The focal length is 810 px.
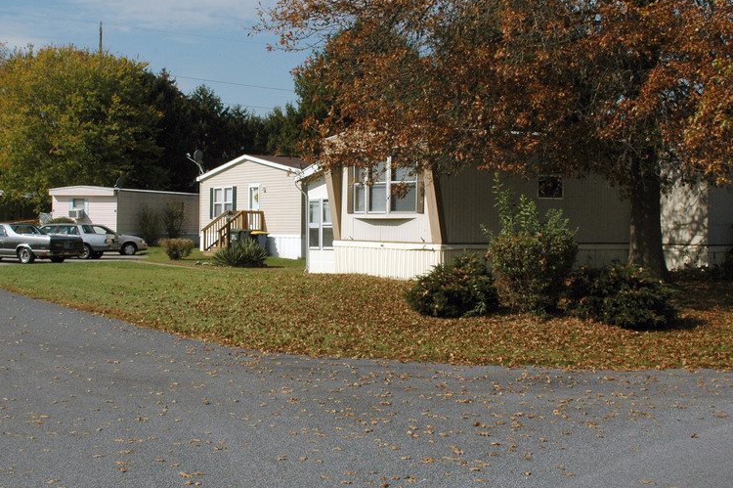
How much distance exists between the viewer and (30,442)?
20.3 feet

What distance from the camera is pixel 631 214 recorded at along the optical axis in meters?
16.4

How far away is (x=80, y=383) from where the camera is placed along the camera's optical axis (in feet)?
27.7

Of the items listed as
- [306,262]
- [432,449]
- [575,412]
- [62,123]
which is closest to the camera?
[432,449]

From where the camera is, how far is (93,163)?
4235 centimetres

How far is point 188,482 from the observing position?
5.36 metres

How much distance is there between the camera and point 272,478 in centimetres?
553

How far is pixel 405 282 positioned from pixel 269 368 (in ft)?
26.8

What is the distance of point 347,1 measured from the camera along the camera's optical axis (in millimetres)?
13529

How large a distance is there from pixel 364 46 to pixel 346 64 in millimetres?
532

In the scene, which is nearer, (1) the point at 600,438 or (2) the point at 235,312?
(1) the point at 600,438

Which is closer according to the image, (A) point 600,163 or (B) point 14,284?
(A) point 600,163

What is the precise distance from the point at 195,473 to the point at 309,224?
17.8m

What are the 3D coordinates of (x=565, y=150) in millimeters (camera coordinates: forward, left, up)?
(13457, -3254, 1546)

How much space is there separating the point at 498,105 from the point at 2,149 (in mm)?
35886

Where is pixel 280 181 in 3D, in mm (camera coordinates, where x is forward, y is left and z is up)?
(29447, 3176, 2296)

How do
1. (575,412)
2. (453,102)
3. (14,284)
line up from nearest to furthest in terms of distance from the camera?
(575,412)
(453,102)
(14,284)

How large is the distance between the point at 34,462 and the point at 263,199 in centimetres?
2484

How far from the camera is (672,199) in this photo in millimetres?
22381

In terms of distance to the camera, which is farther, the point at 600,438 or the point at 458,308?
the point at 458,308

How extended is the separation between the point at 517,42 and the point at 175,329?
6725 mm

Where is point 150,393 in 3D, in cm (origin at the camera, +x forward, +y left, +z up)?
(809, 219, -151)

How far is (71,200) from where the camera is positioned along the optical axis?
37.1 meters
